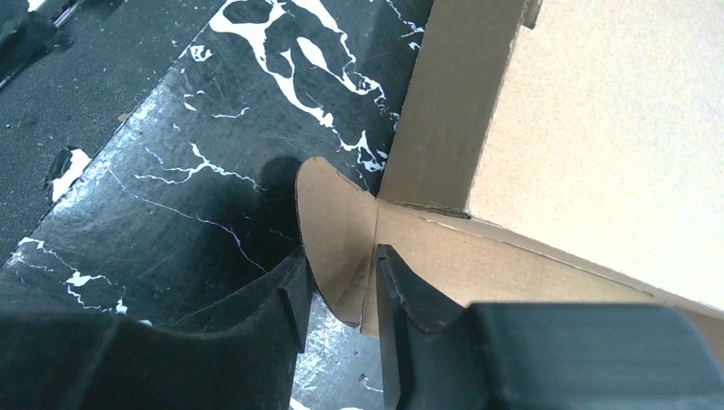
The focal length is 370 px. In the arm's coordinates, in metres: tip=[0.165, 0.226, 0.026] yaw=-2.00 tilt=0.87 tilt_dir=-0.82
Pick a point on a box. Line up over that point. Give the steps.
Box: pixel (549, 201)
Where the gripper would land: (340, 251)
Error right in the image ≈ 0.054 m
Error up in the image ≈ 0.022 m
Image right, in the arm's axes = (cos(yaw), sin(yaw)) = (cos(-2.00), sin(-2.00)) = (-0.416, -0.909)
Image up, in the arm's axes = (-sin(yaw), cos(yaw)) = (0.909, -0.416)
Move = error right × image right + error up × image up = 0.054 × (-0.416, -0.909) + 0.022 × (0.909, -0.416) = (-0.002, -0.058) m
Goal = tip + move = (0.165, 0.226) + (-0.002, -0.058) = (0.163, 0.168) m
Distance to move = √((-0.002)² + (-0.058)²) = 0.058 m
Already lined up (within 0.02 m)? 0.058 ≥ 0.02, so no
